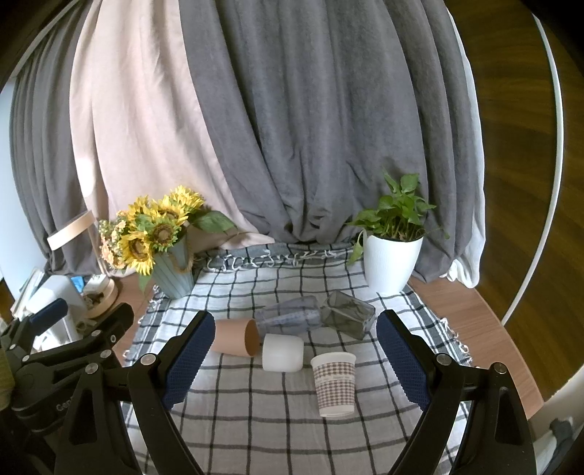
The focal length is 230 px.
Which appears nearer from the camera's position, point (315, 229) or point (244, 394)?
point (244, 394)

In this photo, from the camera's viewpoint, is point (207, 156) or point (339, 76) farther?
point (207, 156)

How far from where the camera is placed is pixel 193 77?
1.385ft

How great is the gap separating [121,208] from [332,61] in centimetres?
68.7

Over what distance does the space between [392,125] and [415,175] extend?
125 mm

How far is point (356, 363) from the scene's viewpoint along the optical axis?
1.178ft

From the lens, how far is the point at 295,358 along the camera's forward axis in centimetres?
33.2

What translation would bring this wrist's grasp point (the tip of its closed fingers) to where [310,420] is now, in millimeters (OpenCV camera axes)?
(24, 226, 144)

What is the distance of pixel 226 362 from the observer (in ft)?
1.235

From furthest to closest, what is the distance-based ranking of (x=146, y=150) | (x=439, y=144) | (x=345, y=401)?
(x=146, y=150) > (x=439, y=144) > (x=345, y=401)

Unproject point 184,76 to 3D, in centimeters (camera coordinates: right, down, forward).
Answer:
(-30.0, -47.6, 41.9)

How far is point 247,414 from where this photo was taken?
286mm

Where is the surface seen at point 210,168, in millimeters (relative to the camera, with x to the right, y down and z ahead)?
(-237, -229, 571)

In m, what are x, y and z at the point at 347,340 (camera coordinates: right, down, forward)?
(0.104, 0.177, 0.408)

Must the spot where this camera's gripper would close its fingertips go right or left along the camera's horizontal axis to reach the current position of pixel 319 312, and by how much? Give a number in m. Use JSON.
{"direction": "right", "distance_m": 0.047}

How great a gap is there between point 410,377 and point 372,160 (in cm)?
53.3

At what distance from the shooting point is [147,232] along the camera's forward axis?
360 mm

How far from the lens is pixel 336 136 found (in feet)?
1.465

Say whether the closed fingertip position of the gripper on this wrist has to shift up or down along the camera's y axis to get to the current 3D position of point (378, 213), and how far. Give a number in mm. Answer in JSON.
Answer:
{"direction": "up", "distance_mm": 110}

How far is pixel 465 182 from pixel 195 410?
0.710 m

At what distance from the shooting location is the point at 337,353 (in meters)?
0.311

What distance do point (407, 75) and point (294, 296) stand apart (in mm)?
584

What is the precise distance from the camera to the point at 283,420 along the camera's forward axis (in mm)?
278

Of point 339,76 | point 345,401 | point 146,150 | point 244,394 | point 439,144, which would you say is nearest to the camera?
point 345,401

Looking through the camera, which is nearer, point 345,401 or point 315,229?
point 345,401

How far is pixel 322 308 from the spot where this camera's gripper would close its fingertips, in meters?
0.352

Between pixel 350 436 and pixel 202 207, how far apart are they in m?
0.604
